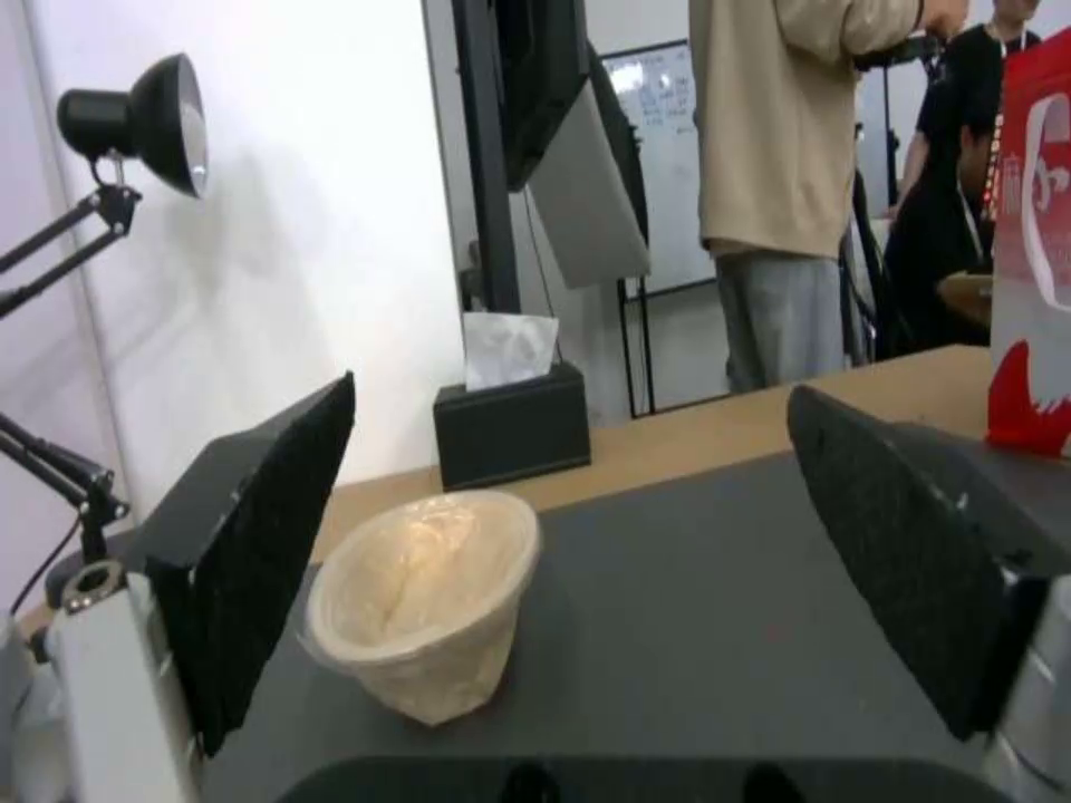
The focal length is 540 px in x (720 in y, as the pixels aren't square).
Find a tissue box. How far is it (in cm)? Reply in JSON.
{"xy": [519, 431], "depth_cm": 70.8}
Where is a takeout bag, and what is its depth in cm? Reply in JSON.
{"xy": [1032, 247], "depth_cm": 45.4}
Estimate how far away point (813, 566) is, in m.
0.438
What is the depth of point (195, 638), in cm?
7.5
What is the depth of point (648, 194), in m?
2.784
